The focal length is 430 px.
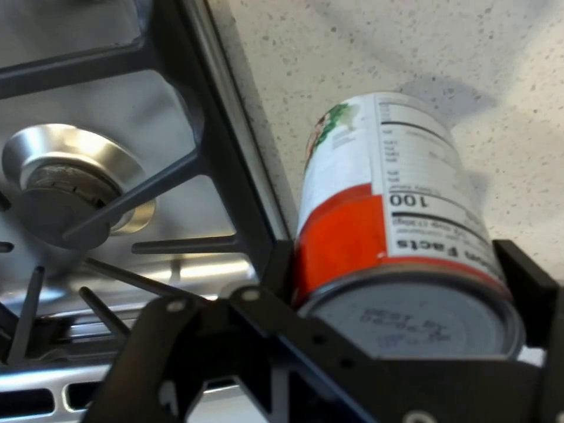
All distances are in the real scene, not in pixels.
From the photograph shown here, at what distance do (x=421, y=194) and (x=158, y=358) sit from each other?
0.091m

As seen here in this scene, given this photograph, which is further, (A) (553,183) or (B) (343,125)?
(A) (553,183)

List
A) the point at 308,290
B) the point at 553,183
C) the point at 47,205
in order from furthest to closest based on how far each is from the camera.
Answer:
the point at 47,205, the point at 553,183, the point at 308,290

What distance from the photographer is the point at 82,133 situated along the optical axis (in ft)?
1.025

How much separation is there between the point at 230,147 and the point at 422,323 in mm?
148

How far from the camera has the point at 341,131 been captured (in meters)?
0.173

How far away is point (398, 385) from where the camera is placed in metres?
0.075

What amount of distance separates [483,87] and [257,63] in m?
0.129

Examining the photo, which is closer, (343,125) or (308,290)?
(308,290)

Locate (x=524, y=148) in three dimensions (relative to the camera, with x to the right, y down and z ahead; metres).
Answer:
(0.156, -0.041, 0.267)

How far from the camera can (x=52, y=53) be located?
0.271 metres

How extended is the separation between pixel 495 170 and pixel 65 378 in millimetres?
400

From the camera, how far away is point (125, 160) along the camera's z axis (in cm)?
32.6

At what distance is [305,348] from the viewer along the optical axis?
0.089 metres

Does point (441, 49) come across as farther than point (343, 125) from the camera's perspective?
Yes

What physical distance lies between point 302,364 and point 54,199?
10.90 inches

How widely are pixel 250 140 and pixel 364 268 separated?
162 millimetres

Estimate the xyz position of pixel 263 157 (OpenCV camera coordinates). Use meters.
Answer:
(-0.012, -0.036, 0.285)

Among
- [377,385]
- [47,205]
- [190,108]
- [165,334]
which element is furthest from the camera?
[47,205]

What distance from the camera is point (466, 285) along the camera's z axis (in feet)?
0.380

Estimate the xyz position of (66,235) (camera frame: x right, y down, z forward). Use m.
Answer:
(-0.139, 0.016, 0.288)

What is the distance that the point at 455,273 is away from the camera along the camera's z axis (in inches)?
4.54

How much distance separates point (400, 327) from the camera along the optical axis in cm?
12.7
